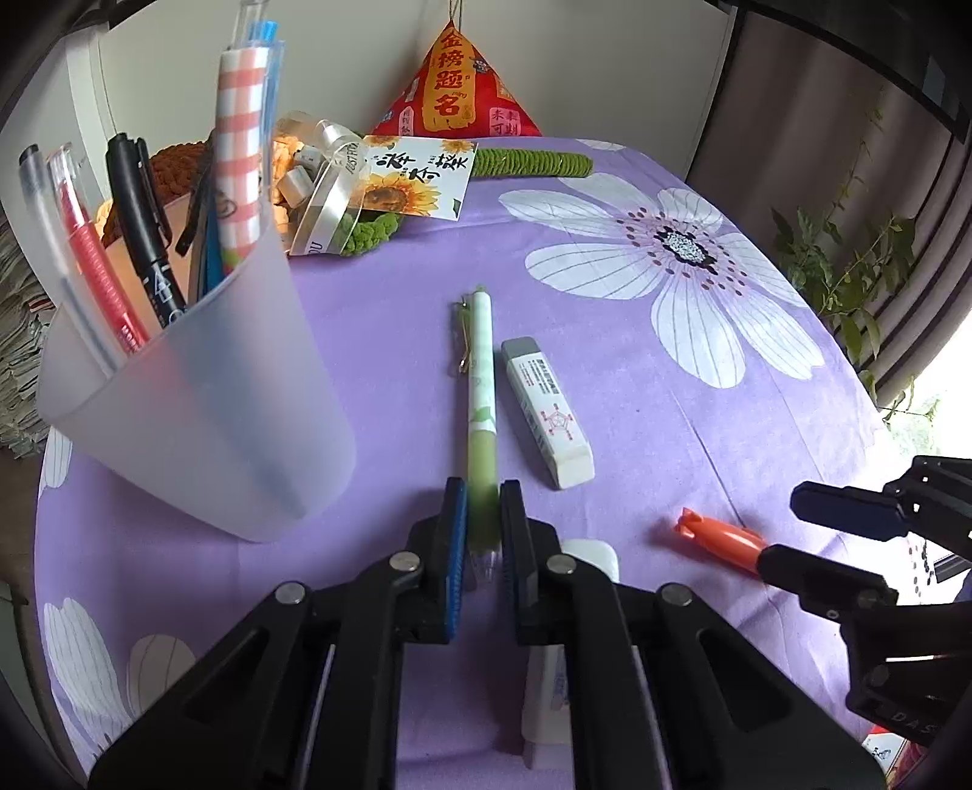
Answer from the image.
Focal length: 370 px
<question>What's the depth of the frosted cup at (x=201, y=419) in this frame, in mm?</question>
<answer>Approx. 56 mm</answer>
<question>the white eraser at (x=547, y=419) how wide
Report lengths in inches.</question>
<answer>Approx. 0.7 in</answer>
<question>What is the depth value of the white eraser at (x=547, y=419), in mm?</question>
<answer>Approx. 136 mm</answer>
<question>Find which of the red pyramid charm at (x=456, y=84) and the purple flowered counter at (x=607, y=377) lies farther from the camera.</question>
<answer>The red pyramid charm</answer>
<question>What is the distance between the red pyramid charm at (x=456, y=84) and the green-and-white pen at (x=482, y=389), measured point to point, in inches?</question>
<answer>Approx. 15.3 in</answer>
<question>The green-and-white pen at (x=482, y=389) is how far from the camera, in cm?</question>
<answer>Approx. 14.5 cm</answer>
